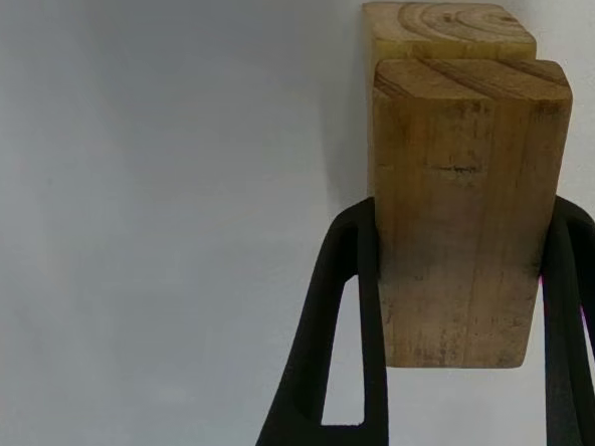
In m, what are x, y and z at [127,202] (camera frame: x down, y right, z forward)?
(-0.007, -0.057, 0.222)

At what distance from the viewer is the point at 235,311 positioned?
0.253m

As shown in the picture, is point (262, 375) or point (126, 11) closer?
point (126, 11)

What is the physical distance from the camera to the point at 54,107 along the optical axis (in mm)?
203

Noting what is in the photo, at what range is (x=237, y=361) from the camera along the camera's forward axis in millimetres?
265

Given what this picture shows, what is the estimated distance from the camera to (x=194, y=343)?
0.255 m

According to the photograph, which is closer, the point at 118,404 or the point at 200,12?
the point at 200,12

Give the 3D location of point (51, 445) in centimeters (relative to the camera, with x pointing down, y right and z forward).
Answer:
(8.9, -9.8, 25.5)

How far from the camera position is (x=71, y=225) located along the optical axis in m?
0.220

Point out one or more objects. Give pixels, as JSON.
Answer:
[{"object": "rectangular block", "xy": [464, 213]}]

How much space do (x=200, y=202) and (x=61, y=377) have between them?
8.7cm

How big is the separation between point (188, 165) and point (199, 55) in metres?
0.037

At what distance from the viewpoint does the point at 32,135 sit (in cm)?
20.4

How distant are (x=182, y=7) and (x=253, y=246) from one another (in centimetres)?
8.8

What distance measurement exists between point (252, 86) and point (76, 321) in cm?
10.7

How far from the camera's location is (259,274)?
9.75 inches

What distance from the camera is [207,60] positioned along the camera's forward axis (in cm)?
20.1
